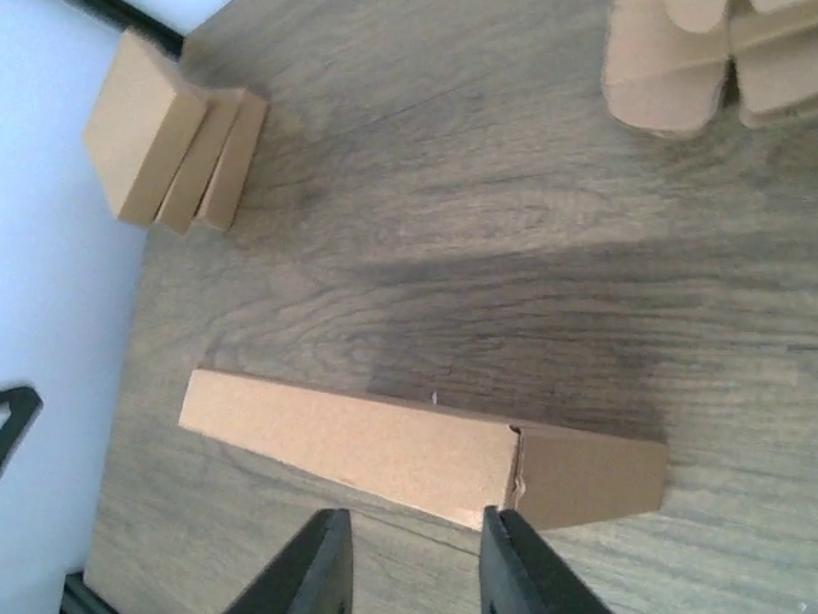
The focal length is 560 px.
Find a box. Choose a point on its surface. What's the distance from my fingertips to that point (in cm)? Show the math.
Where the fingertips would meet: pixel (416, 540), depth ≈ 9.5 cm
Box: pixel (443, 461), depth ≈ 17.3 cm
Forward = object depth - fingertip depth = 17.3 - 9.5 = 7.8 cm
Right of the fingertips ≈ 1.0 cm
Down from the fingertips ≈ 0.4 cm
Distance = √(forward² + right² + down²) = √(7.8² + 1.0² + 0.4²) = 7.9 cm
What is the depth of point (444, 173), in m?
0.38
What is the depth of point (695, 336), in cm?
25.4
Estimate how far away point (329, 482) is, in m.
0.40
